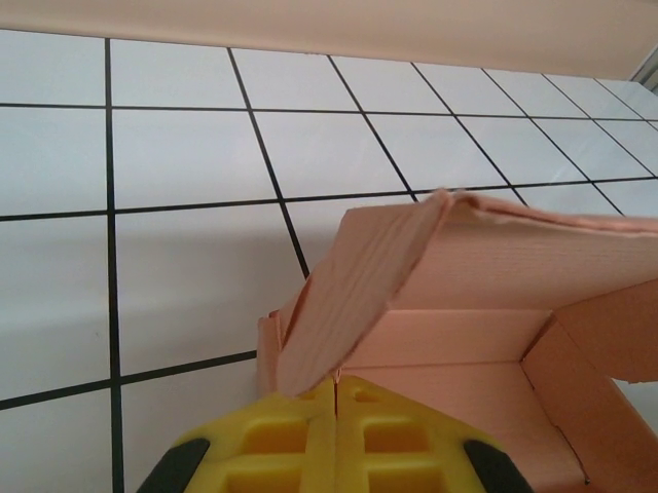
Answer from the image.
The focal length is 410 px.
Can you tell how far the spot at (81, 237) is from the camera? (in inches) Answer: 8.4 inches.
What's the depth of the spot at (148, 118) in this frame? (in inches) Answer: 11.2 inches.
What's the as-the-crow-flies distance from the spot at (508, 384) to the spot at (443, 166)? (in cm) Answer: 18.0 centimeters.
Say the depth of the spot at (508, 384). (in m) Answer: 0.223 meters.
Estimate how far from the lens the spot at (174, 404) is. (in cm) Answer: 17.3 centimeters.
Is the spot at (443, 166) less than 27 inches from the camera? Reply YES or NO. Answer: YES.
